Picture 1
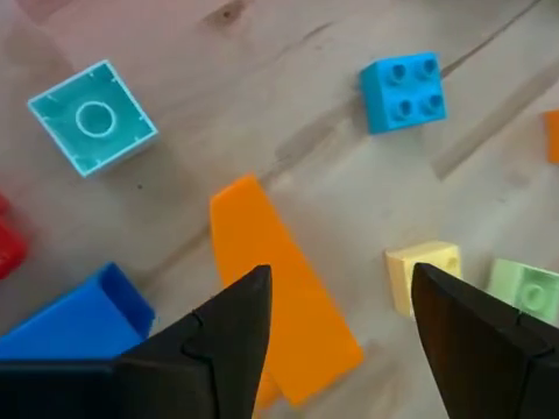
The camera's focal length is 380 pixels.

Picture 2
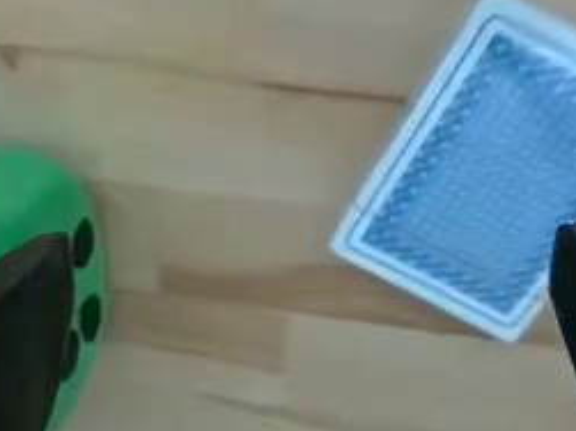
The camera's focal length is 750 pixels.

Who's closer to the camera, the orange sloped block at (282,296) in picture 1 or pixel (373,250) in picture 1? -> the orange sloped block at (282,296) in picture 1
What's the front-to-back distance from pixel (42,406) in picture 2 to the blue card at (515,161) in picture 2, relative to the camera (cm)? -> about 12 cm
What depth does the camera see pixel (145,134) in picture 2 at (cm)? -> about 25 cm
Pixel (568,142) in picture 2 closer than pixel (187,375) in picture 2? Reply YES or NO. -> YES
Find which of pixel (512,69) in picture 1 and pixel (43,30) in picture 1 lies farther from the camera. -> pixel (512,69) in picture 1
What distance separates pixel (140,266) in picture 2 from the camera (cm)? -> about 27 cm
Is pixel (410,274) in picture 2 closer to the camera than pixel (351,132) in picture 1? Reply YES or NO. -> NO
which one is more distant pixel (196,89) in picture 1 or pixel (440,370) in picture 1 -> pixel (196,89) in picture 1
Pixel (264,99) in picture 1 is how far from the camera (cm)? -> about 18 cm
